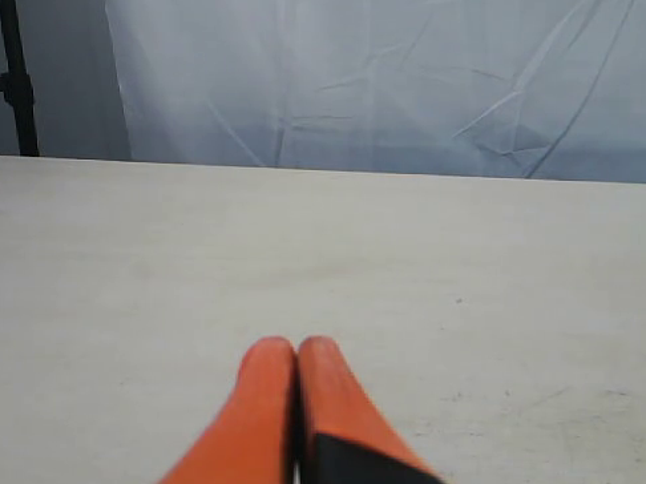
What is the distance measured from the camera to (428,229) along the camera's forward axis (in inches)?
22.75

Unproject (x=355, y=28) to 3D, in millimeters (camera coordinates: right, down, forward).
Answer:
(34, -224, 683)

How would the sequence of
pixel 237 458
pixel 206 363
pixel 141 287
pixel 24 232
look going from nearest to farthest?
pixel 237 458 < pixel 206 363 < pixel 141 287 < pixel 24 232

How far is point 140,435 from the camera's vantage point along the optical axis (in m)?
0.367

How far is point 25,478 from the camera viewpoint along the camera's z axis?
13.40 inches

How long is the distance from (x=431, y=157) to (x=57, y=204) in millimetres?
402

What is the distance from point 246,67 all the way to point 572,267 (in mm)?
397

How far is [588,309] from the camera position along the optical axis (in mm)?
483

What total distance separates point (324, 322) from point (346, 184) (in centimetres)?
22.6

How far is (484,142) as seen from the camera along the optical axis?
2.402 ft

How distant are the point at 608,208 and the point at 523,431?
319 millimetres

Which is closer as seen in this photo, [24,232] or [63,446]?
[63,446]

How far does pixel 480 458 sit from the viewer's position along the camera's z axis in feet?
1.190

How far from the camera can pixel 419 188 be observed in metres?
0.648

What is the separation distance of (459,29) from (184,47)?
29.6 cm

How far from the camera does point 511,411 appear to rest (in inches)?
15.50

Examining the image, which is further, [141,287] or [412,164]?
[412,164]

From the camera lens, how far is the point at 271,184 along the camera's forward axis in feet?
2.129

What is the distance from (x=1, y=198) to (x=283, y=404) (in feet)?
1.972

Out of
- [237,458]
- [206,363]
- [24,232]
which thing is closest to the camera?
[237,458]

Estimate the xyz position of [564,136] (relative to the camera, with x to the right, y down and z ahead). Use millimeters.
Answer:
(259, -115, 721)

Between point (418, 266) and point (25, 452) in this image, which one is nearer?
point (25, 452)

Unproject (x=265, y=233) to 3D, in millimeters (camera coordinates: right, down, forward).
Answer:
(-50, -7, 563)
